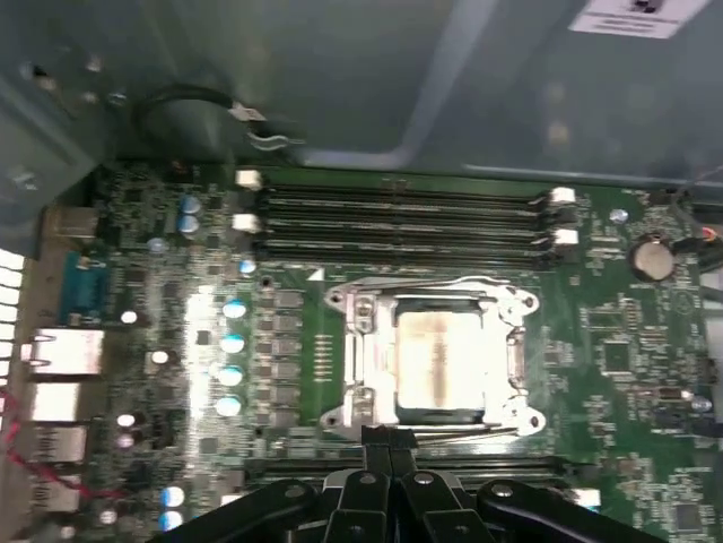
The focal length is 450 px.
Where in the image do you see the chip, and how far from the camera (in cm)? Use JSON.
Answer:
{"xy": [438, 360], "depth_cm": 20.4}

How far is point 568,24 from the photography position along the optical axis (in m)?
0.13

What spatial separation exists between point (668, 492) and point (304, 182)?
23.1 cm

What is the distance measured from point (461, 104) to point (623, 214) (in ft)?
0.40

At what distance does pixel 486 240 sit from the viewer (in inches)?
8.75

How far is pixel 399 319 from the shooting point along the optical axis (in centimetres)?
20.6

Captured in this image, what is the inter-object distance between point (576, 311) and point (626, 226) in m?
0.06

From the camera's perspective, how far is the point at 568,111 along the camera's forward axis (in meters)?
0.17

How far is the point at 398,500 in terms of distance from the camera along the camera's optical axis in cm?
11.2

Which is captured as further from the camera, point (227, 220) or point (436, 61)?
point (227, 220)

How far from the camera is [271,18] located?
13.0cm

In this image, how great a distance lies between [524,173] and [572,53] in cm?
9.1

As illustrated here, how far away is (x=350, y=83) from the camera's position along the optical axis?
161 millimetres

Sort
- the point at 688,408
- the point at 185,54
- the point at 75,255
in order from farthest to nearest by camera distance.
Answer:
1. the point at 688,408
2. the point at 75,255
3. the point at 185,54

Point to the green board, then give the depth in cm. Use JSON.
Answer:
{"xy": [633, 362], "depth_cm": 22.2}

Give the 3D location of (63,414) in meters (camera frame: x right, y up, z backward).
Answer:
(-0.111, -0.051, -0.165)

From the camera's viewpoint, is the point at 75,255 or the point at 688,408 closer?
the point at 75,255

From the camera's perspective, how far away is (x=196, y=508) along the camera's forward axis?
0.623 feet

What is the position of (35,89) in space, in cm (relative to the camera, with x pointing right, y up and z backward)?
(-9.3, 5.3, -12.6)
